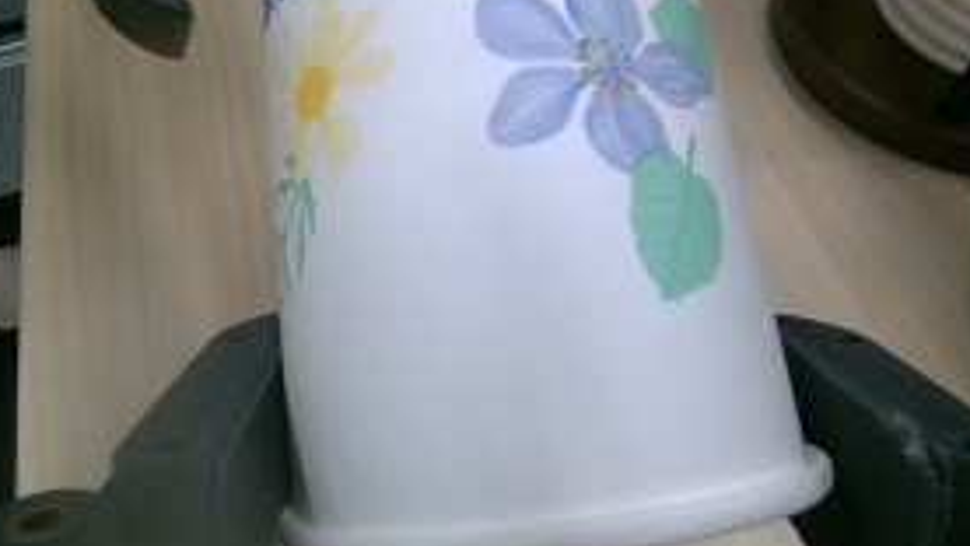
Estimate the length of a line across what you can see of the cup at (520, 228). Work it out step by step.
True span ≈ 4.2 cm
Opposite edges: (274, 237), (747, 220)
Apparent span = √((747 − 274)² + (237 − 220)²) = 473 px
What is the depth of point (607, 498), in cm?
5.4
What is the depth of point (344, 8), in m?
0.066
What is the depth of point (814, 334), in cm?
8.2
